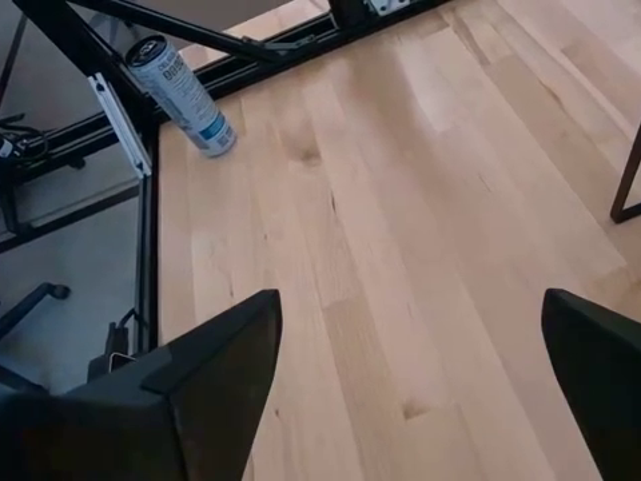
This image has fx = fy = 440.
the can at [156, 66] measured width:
5.5 centimetres
